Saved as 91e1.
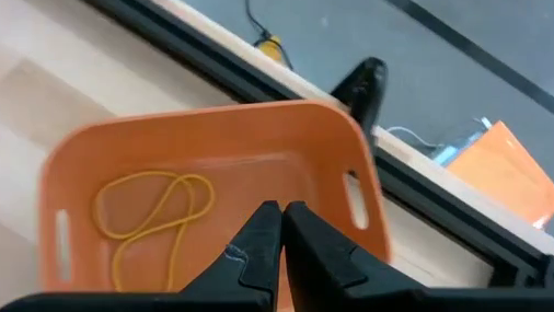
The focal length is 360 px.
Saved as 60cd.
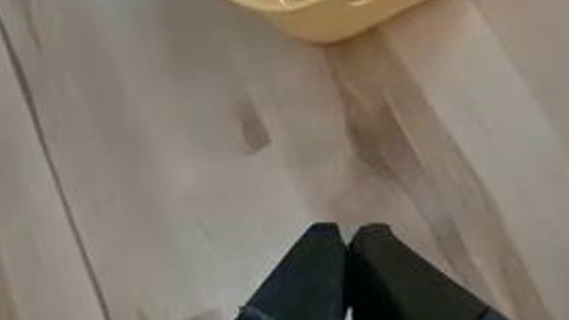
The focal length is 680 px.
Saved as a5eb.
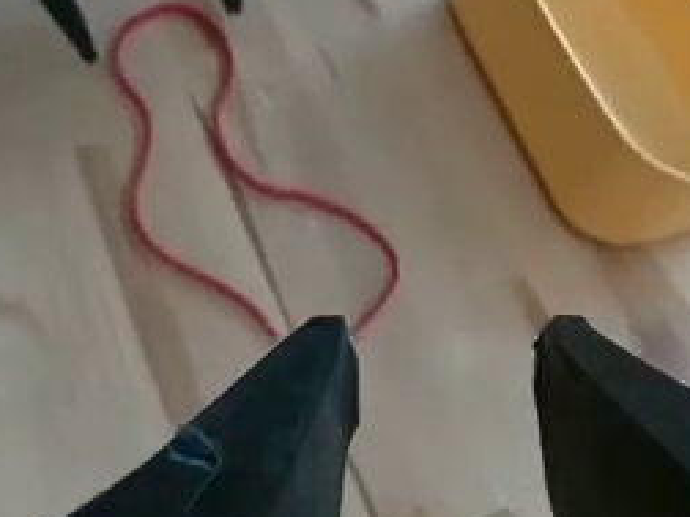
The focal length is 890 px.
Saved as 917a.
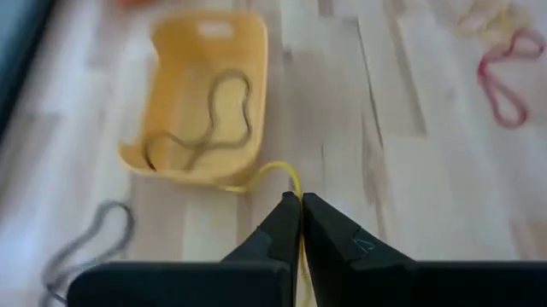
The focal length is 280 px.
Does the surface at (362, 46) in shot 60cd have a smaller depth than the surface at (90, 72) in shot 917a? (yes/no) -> yes
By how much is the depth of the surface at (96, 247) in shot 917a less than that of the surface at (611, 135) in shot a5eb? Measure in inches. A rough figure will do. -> 2 inches
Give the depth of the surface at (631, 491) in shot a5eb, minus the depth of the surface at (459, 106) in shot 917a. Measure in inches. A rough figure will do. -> -7 inches
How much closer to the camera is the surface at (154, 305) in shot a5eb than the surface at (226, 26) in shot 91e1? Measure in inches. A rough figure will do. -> 38 inches
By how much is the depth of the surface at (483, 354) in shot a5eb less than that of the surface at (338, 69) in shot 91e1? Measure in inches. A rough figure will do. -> 40 inches
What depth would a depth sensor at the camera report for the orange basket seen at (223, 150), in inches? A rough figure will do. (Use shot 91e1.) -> approx. 8 inches
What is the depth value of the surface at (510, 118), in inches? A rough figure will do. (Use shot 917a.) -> approx. 10 inches
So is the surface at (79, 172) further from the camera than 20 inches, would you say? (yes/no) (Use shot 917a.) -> no
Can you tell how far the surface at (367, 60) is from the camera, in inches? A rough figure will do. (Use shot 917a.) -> approx. 11 inches
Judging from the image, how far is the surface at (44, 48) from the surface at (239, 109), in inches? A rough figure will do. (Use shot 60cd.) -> approx. 4 inches
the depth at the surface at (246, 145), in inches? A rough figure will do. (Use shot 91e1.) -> approx. 8 inches
